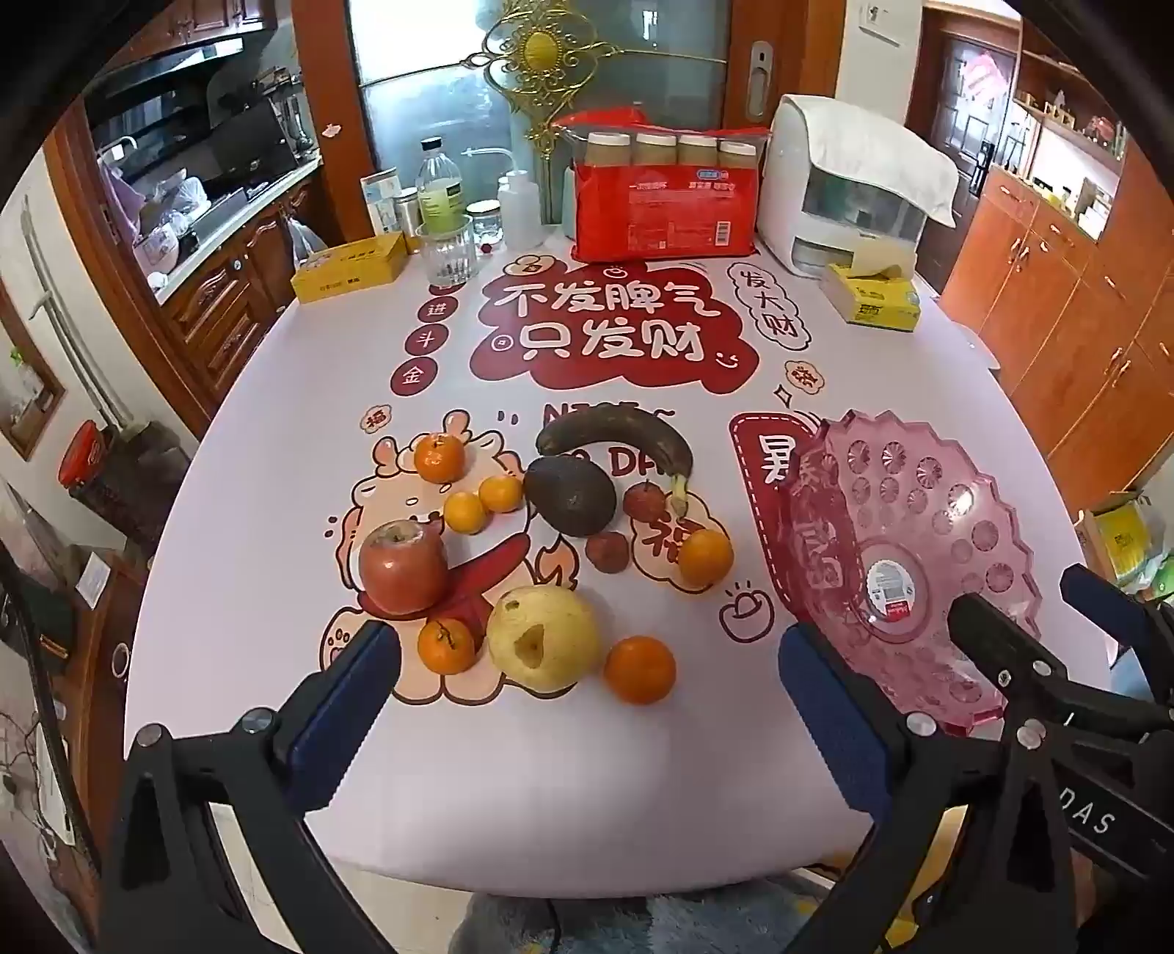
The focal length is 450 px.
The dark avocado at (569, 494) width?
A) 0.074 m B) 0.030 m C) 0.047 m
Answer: A
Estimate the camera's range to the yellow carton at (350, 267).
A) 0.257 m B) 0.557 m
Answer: B
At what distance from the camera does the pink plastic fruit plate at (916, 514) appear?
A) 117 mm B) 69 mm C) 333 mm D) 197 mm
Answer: C
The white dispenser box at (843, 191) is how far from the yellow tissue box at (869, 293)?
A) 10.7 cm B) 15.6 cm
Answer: B
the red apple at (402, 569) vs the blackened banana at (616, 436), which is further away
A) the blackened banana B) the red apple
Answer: A
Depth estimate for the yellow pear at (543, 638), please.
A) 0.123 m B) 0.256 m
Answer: B
